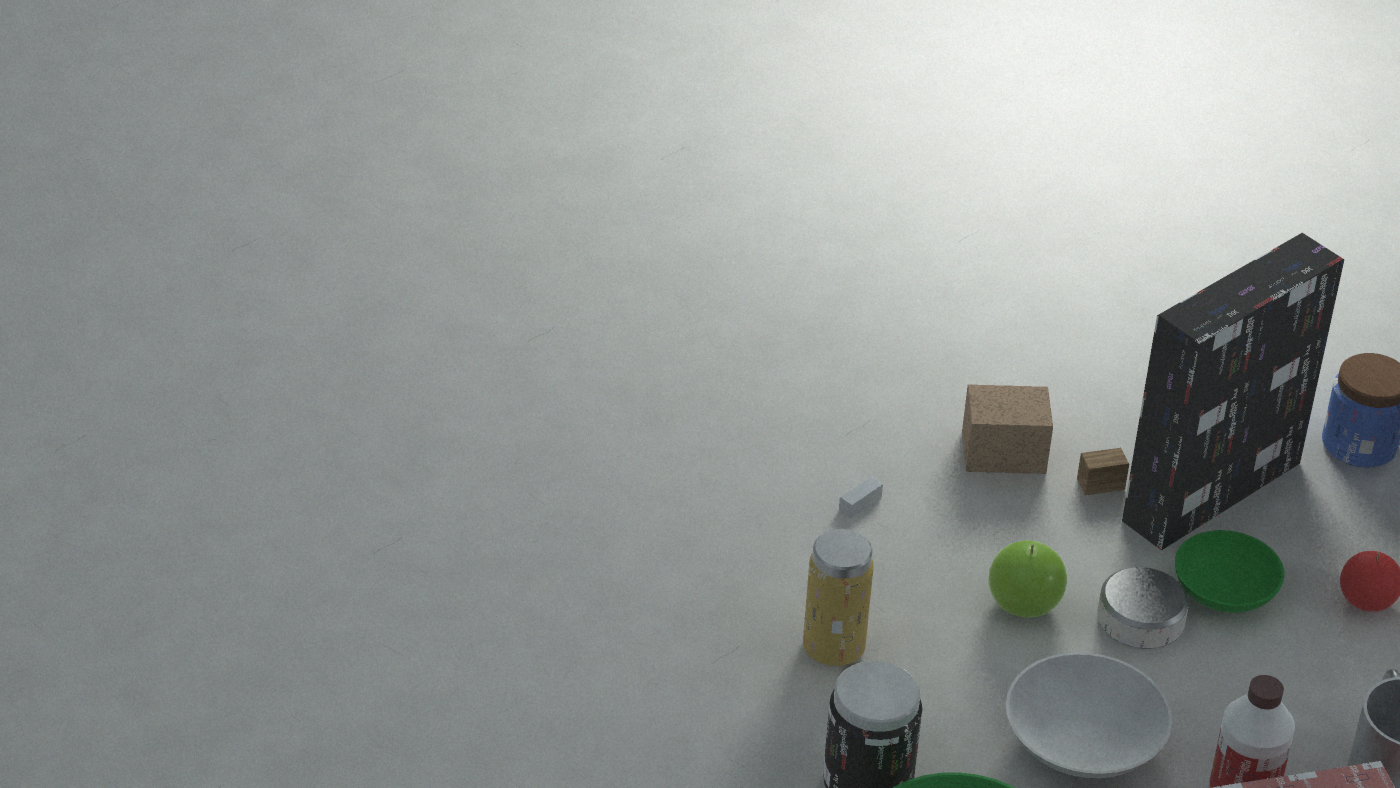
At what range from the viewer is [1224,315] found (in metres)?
2.957

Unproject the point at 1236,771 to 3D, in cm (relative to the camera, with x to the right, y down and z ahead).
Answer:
(48.1, 33.8, 278.9)

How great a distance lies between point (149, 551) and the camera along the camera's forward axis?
3046 mm

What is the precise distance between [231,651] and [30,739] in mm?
208

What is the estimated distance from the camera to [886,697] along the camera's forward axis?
2.765 m

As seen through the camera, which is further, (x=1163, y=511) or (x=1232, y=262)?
(x=1232, y=262)

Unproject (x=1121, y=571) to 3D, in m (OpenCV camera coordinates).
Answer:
(0.409, 0.172, 3.024)

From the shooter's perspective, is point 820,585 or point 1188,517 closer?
point 820,585

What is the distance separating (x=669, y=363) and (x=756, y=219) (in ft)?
0.892

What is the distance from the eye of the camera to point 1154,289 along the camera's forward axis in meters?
3.417

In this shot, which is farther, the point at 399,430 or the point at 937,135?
the point at 937,135

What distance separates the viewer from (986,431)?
3141 mm

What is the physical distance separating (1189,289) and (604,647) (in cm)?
85.2

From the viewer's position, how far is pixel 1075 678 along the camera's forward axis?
2934mm

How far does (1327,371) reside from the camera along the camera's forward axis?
3.321 m

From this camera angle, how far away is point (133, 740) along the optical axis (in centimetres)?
285.6

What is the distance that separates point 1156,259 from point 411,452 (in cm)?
87.6

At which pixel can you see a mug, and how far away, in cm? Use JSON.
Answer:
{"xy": [1380, 727], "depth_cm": 288.5}
